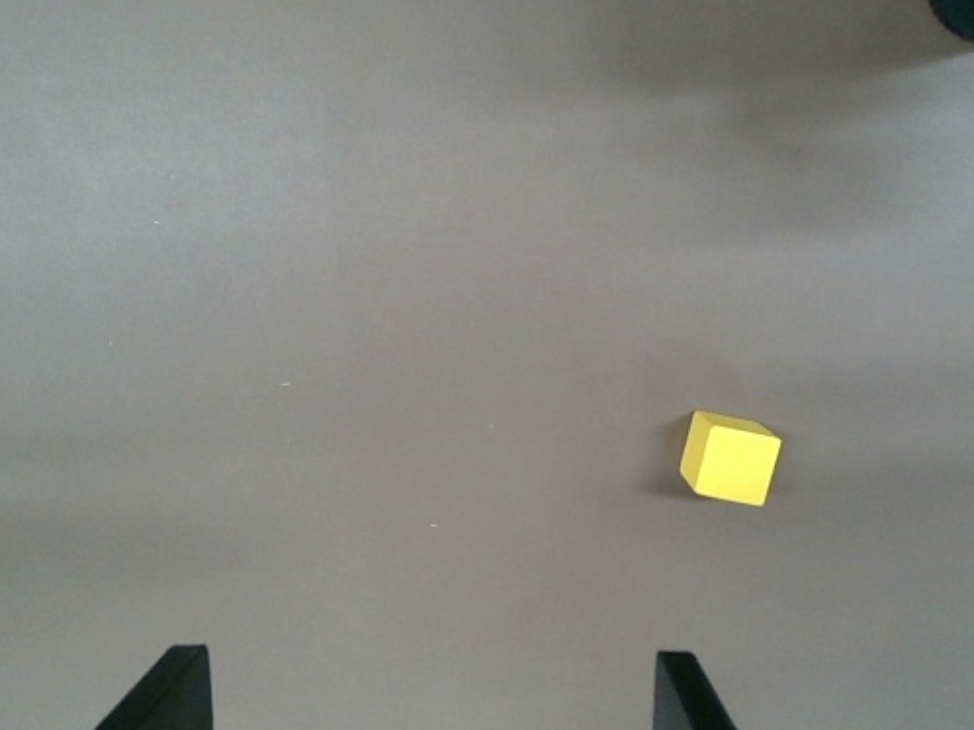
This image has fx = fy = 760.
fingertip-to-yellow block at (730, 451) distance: 15 inches
